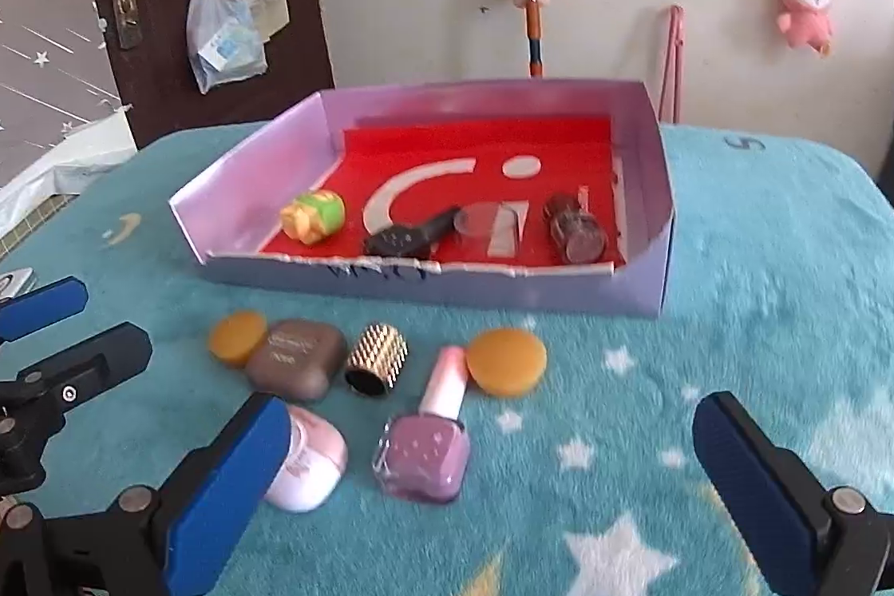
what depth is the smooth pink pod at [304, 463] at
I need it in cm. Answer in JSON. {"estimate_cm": 17.6}
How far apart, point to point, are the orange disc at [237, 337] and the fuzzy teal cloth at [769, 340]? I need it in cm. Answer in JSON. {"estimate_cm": 29.3}
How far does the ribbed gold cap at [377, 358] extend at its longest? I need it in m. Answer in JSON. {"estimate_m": 0.037}
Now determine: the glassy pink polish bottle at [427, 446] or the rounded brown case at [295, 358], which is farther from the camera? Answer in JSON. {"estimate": "rounded brown case"}
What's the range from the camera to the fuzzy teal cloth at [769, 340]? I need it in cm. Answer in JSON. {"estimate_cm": 22.9}
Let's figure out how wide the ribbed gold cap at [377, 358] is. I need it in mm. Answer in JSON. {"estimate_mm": 26}
